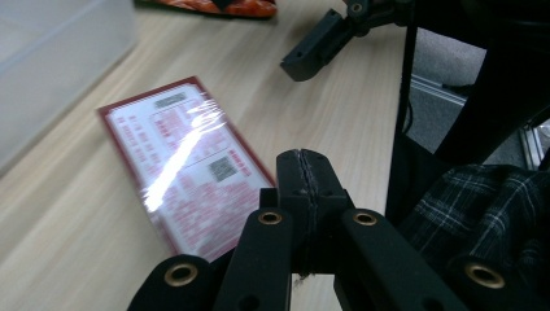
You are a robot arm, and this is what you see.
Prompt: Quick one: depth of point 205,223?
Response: 12.4cm

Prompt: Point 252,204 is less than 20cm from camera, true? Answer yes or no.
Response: Yes

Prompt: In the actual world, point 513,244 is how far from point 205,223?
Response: 23.6cm

